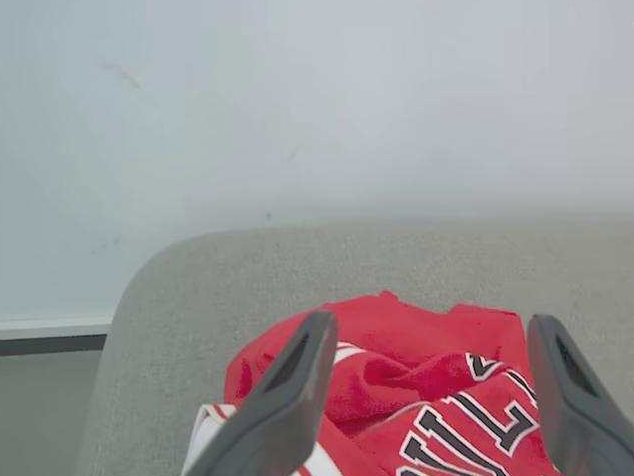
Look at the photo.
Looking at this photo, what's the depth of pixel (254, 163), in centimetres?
The camera is 63.1 cm from pixel (254, 163).
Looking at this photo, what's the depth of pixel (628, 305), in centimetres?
The camera is 38.2 cm from pixel (628, 305).
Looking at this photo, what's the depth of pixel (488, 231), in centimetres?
The camera is 45.1 cm from pixel (488, 231).
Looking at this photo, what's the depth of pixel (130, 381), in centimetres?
The camera is 37.8 cm from pixel (130, 381).
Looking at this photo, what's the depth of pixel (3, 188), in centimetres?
The camera is 63.0 cm from pixel (3, 188).
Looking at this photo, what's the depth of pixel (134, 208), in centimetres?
The camera is 66.7 cm from pixel (134, 208).
